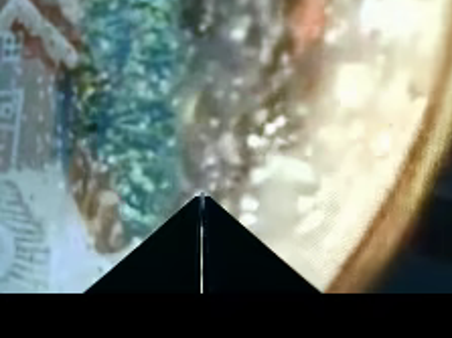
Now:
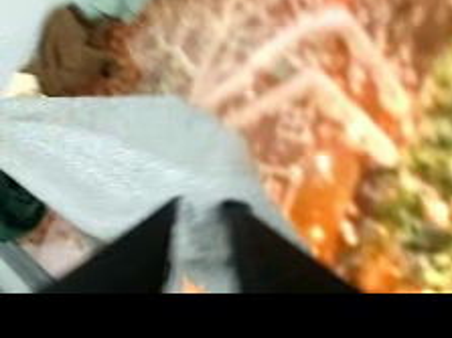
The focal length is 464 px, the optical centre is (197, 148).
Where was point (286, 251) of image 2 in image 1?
on the gripper
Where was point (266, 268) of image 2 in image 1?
on the gripper
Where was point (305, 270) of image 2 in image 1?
on the gripper
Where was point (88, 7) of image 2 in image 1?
out of view
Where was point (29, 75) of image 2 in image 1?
out of view
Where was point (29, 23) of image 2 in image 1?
out of view
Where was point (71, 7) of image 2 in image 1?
out of view
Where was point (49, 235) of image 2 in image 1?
out of view
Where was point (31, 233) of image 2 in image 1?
out of view
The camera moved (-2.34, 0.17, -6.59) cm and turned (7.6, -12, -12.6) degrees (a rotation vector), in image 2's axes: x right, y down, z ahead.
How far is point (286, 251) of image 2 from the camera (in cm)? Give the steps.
In image 1: it moves with the camera, so can't triangulate
Depth ≈ 14.6 cm
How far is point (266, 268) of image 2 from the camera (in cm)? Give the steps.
In image 1: it moves with the camera, so can't triangulate
Depth ≈ 13.5 cm
